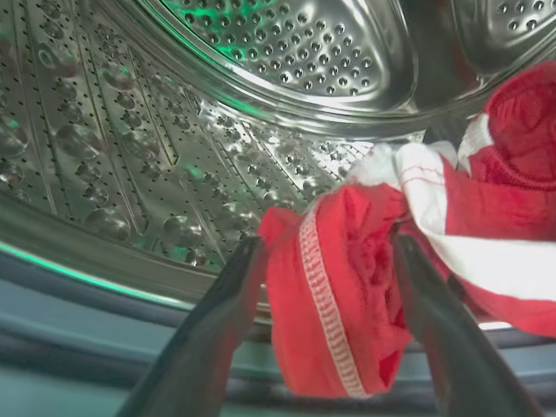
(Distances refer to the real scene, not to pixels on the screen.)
point x=22, y=364 distance from point x=255, y=415: 0.08 metres
point x=62, y=370 to point x=139, y=302 straight line: 0.03 metres
point x=54, y=400–point x=267, y=414 distance: 0.07 metres
point x=62, y=370 distance from lens: 0.11 metres
